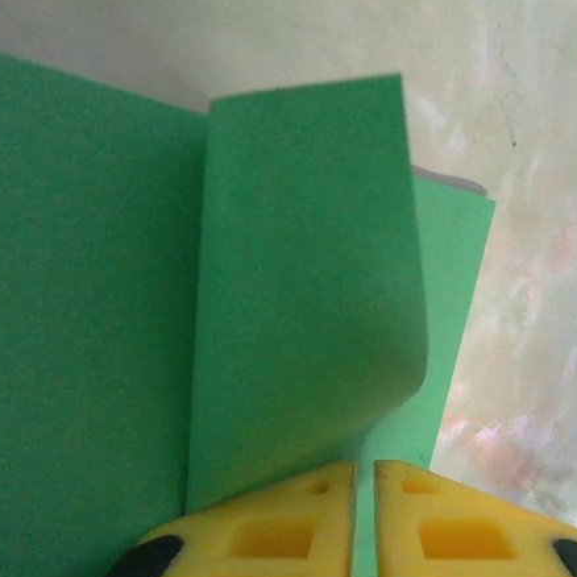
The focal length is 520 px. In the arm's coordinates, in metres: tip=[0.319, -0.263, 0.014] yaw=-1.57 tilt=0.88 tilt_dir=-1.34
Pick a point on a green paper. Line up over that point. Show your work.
Green paper: pixel (312, 347)
Where the gripper would land: (364, 452)
Offset right in the image ≈ -0.016 m
Offset up in the image ≈ 0.029 m
Image right, in the arm's axes = (cos(yaw), sin(yaw)) = (cos(-1.57), sin(-1.57)) = (0.001, -1.000)
Image up, in the arm's axes = (-sin(yaw), cos(yaw)) = (1.000, 0.001)
Move = offset right × image right + offset up × image up = -0.016 × (0.001, -1.000) + 0.029 × (1.000, 0.001) = (0.029, 0.016) m
Target = tip + move = (0.319, -0.263) + (0.029, 0.016) = (0.348, -0.247) m
Distance to move = √(0.029² + 0.016²) = 0.033 m
Lined up before the move (within 0.02 m)? 0.033 ≥ 0.02, so no
